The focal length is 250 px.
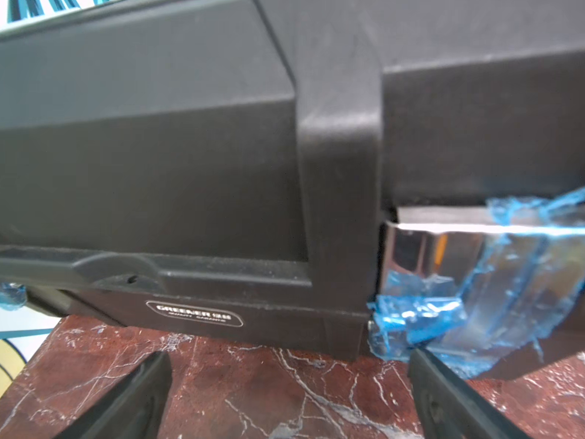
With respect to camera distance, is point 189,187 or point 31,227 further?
point 31,227

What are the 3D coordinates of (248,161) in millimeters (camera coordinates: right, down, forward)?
(-11, -13, 61)

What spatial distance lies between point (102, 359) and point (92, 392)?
21mm

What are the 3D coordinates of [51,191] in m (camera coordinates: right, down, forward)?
(-0.084, -0.009, 0.086)

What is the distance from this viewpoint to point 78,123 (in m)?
0.067

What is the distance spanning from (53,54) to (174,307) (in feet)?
0.376

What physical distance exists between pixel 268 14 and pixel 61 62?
0.228 ft

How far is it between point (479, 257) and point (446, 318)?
19 mm

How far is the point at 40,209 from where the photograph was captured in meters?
0.094

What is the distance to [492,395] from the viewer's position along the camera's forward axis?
0.146 meters

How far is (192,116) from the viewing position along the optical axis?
59 mm

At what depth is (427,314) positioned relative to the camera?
6.6 centimetres

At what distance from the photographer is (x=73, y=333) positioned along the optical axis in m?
0.213

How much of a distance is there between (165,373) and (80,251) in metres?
0.064

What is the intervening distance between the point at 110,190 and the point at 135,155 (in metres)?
0.020

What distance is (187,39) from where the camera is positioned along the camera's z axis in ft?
0.214

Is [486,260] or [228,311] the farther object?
[228,311]

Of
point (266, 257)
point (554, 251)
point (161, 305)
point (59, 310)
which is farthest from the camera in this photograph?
point (59, 310)

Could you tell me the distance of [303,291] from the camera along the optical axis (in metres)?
0.081

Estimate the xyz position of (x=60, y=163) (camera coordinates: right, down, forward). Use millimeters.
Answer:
(-73, -16, 76)

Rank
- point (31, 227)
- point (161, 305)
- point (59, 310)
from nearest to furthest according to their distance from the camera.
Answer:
point (31, 227) → point (161, 305) → point (59, 310)

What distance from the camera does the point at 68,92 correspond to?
7.2 centimetres

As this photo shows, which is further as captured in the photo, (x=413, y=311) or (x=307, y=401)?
(x=307, y=401)
